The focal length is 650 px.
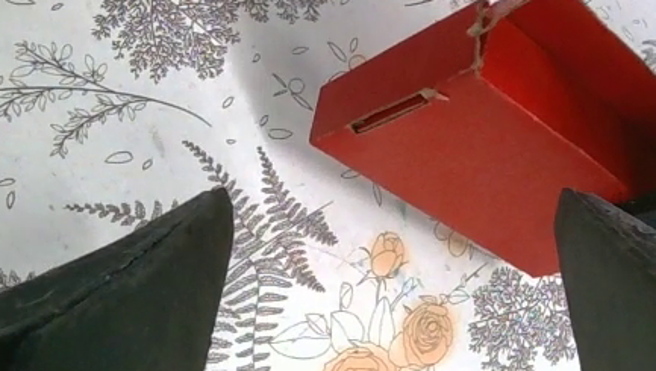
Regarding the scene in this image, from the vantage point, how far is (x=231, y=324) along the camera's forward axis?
0.242 meters

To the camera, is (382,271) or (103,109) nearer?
(103,109)

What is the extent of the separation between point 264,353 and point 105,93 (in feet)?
0.353

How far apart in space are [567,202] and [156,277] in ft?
0.279

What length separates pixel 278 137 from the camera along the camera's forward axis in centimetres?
25.6

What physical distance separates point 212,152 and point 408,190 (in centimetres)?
7.2

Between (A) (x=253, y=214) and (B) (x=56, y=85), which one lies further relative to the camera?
(A) (x=253, y=214)

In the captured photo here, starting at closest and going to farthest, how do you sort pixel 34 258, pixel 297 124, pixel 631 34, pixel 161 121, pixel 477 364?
pixel 34 258
pixel 161 121
pixel 297 124
pixel 477 364
pixel 631 34

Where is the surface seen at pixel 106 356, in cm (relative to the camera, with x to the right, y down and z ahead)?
(-2.9, 2.2, 9.3)

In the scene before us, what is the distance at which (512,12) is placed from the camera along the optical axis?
0.175m

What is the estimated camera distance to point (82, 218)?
0.221 m

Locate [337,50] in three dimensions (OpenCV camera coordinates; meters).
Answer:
(0.004, -0.057, 0.271)

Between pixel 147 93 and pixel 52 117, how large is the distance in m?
0.031

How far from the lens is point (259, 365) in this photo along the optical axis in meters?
0.246

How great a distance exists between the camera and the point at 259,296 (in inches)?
9.76

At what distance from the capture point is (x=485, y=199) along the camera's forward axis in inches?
8.81

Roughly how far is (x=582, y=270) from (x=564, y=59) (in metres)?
0.085

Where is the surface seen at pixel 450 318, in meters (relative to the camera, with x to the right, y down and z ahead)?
(0.055, 0.059, 0.290)

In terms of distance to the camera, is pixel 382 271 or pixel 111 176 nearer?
pixel 111 176

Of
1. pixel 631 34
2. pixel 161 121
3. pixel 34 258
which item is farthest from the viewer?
pixel 631 34

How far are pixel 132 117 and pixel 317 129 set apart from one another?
6.4 centimetres

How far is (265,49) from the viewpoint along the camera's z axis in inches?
10.06

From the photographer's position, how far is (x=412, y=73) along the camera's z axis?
0.629 feet
